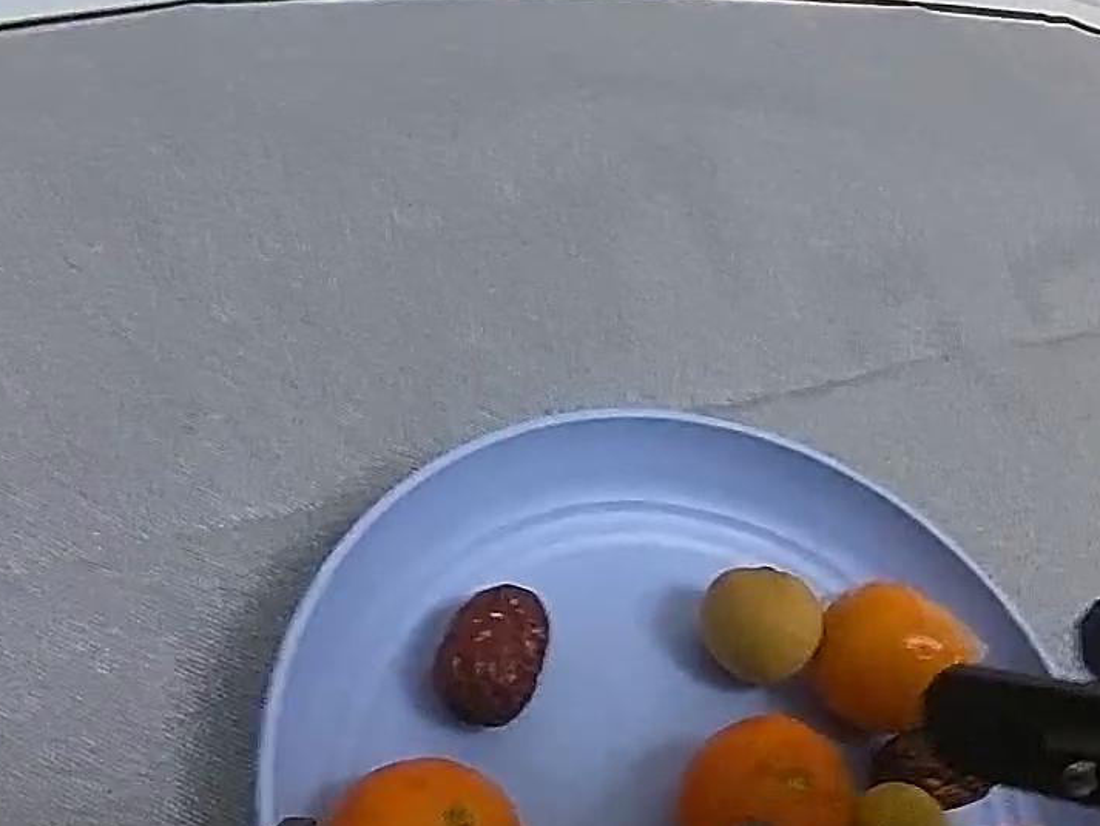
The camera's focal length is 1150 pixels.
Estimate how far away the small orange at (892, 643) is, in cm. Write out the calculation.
True size: about 3.6 cm
Endpoints: (830, 712), (931, 601)
Apparent size = sqrt((931 - 830)^2 + (712 - 601)^2) = 150 px
Distance from the camera = focal length * true size / apparent size = 1150 * 3.6 / 150 = 27.6 cm
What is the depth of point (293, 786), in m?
0.212
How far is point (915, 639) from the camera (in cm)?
25.8
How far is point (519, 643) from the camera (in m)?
0.242
